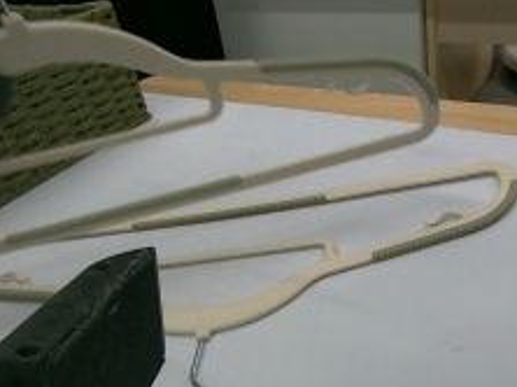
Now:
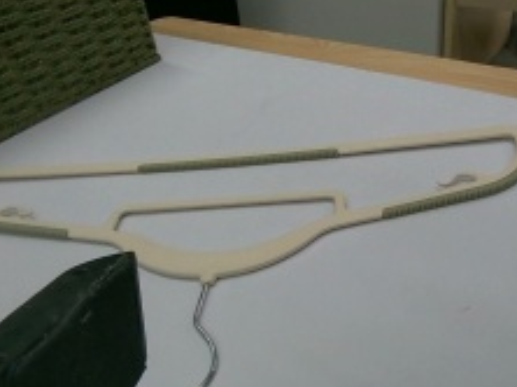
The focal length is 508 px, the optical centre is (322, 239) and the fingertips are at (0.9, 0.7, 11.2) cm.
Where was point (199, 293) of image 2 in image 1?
[195, 349]
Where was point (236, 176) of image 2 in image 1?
[228, 228]
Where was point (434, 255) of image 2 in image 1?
[425, 295]
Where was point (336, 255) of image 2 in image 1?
[329, 301]
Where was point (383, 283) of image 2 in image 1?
[376, 327]
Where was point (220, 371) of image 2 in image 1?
out of view
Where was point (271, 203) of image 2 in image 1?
[263, 254]
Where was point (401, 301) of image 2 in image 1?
[395, 344]
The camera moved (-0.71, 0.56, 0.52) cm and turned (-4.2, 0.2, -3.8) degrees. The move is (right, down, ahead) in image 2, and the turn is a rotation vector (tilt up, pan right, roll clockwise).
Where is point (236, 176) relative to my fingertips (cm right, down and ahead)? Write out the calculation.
Match in image 1: (228, 228)
Lens distortion: small
Corrected for the turn = (228, 228) rotated by (4.2, -0.2, 3.8) degrees = (228, 184)
Parallax in x = 228 - 236 = -8 px, too small to triangulate
Depth by eye: about 35.9 cm
Right of the camera = (x - centre x) * depth / focal length = (236 - 322) * 35.9 / 508 = -6.1 cm
Down from the camera = (y - centre y) * depth / focal length = (176 - 239) * 35.9 / 508 = -4.5 cm
From the fingertips = (right, down, depth) - fingertips = (-6.1, -4.5, 35.9) - (0.9, 0.7, 11.2) = (-7.0, -5.2, 24.7) cm
If I closed now, would that point be between the fingertips? no
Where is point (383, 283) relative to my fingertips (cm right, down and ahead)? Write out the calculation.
Match in image 1: (376, 327)
Lens distortion: small
Corrected for the turn = (376, 327) rotated by (4.2, -0.2, 3.8) degrees = (369, 292)
Parallax in x = 369 - 383 = -14 px
Pixels from centre = 369 - 322 = 47 px
Depth = (focal length * move right - pixels from centre * move ahead) / parallax = (508 * (-0.71) - 47 * 0.52) / (-14) = (-360.68 - 24.44) / (-14) = -385.12 / (-14) = 27.5 cm
Right of the camera = (x - centre x) * depth / focal length = (383 - 322) * 27.5 / 508 = 3.3 cm
Down from the camera = (y - centre y) * depth / focal length = (283 - 239) * 27.5 / 508 = 2.4 cm
From the fingertips = (right, down, depth) - fingertips = (3.3, 2.4, 27.5) - (0.9, 0.7, 11.2) = (2.4, 1.7, 16.3) cm
If I closed now, would that point be between the fingertips? no
